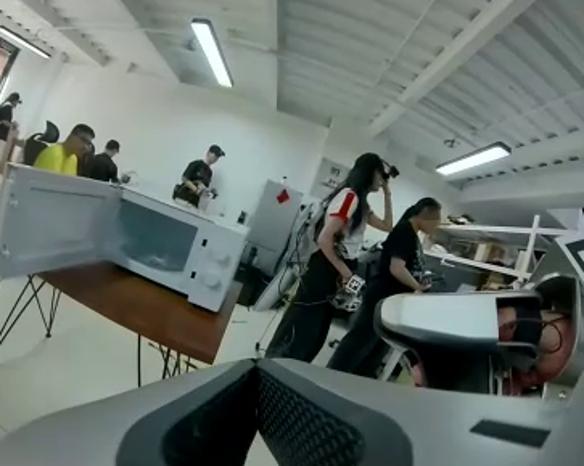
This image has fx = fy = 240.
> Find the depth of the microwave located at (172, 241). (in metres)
The estimated depth of the microwave located at (172, 241) from the camera is 0.707 m.
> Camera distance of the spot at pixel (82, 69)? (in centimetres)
The spot at pixel (82, 69) is at a depth of 315.2 cm.
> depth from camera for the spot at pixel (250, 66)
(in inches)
The spot at pixel (250, 66) sits 112.6 in from the camera.
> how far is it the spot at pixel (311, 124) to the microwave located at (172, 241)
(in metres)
Between the spot at pixel (311, 124) and the microwave located at (172, 241), the distance is 3.622 m.
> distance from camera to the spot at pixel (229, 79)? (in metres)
Relative to the camera, the spot at pixel (229, 79) sits at a depth of 2.694 m.
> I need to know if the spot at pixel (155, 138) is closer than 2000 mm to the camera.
nope
